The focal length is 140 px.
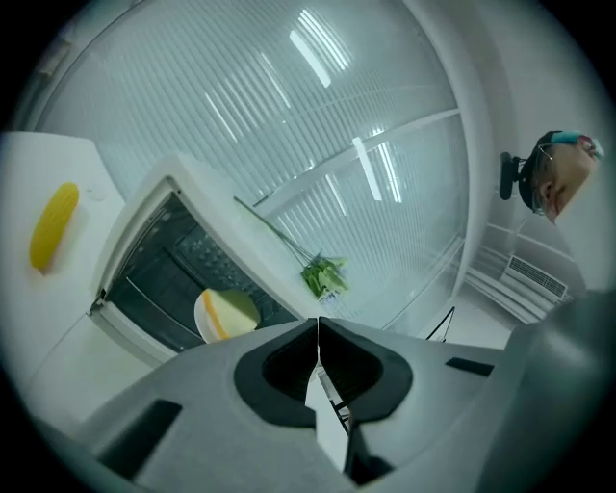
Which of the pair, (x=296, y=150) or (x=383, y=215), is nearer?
(x=296, y=150)

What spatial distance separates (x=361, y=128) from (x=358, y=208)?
0.901 feet

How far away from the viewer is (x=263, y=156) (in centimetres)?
33.7

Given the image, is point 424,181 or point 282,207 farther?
point 424,181

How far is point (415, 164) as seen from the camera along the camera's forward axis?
51.6cm

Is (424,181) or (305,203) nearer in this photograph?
(305,203)

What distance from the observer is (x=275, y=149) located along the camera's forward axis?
341 mm

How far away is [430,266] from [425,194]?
0.59m

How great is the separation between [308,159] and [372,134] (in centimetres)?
25.9

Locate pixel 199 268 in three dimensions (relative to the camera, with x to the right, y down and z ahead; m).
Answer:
(-0.305, 0.057, 0.337)

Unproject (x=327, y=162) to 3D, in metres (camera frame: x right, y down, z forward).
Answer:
(0.047, -0.255, 0.397)

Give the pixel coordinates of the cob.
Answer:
(54, 226)

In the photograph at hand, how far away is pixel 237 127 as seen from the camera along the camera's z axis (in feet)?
0.94

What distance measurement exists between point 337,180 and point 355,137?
0.16 metres

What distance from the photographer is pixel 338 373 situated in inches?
3.08

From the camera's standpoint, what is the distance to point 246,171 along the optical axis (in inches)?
13.31

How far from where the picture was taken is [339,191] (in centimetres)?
45.1

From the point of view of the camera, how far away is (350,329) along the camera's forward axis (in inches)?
3.20
